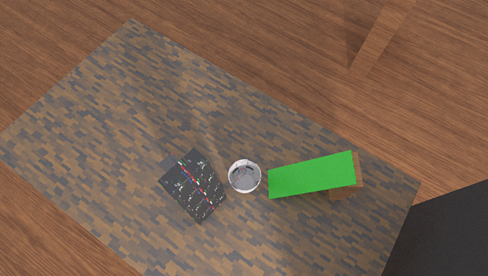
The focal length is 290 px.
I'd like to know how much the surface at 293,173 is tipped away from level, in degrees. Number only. 41
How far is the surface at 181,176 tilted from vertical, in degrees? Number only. 78
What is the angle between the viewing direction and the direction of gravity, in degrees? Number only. 24
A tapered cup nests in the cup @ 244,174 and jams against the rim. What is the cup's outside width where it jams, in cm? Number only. 8.4
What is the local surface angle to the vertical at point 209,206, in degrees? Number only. 12
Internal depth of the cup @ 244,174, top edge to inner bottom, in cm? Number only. 7.7
